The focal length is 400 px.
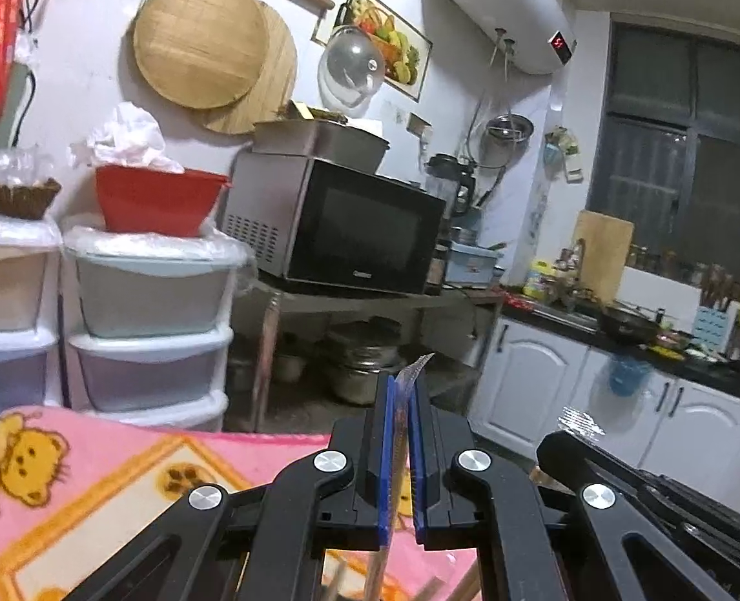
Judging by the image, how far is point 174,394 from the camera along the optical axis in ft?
2.383

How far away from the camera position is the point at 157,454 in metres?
0.520

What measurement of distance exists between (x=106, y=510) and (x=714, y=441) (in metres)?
1.851

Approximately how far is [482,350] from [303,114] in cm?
129.3

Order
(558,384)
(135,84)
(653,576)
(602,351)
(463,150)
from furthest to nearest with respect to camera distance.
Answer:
(463,150), (558,384), (602,351), (135,84), (653,576)

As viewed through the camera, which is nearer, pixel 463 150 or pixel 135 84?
pixel 135 84

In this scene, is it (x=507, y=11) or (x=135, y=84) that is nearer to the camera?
(x=135, y=84)

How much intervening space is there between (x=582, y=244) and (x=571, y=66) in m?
1.154

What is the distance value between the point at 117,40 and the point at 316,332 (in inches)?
43.15

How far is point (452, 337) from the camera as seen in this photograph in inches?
72.54

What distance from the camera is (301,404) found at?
108.5 cm

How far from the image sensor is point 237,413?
3.023 ft

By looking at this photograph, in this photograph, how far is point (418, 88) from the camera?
1.447 m

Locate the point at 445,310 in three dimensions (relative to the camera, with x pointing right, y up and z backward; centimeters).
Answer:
(35.7, -4.9, -185.7)

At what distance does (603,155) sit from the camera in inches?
77.13

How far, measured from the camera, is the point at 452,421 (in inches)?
3.65

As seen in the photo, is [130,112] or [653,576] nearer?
[653,576]

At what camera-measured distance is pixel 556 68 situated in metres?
1.628

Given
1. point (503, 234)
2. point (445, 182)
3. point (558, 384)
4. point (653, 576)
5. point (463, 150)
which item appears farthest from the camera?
point (503, 234)

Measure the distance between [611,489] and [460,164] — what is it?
1257 mm

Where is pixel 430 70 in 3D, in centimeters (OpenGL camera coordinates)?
(24.2, 96.1, -145.6)

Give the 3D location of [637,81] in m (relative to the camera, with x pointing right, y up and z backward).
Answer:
(1.626, 1.346, -1.760)

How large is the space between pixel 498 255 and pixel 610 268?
735 millimetres
